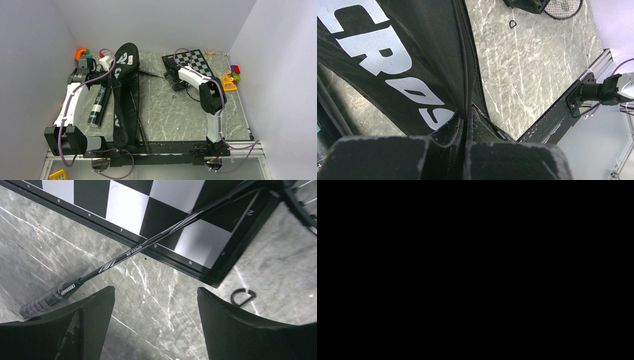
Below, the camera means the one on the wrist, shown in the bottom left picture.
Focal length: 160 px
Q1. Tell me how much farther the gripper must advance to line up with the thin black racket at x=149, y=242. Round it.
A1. around 0.03m

